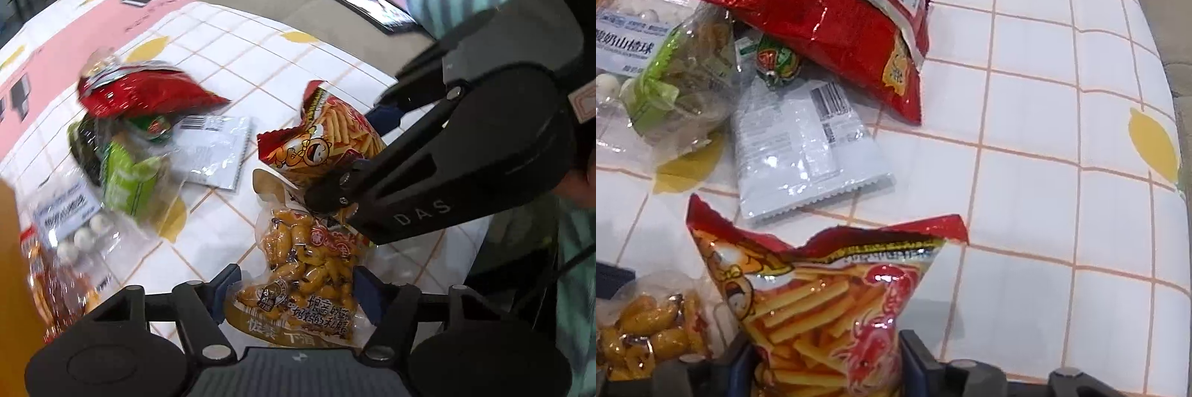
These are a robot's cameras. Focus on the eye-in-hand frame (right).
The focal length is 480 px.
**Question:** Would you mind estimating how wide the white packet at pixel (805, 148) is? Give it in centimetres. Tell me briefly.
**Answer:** Just about 6.3cm.

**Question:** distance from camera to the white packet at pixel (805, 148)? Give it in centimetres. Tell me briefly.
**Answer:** Around 22.4cm.

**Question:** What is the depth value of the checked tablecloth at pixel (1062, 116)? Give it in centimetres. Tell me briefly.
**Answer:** About 21.7cm from the camera.

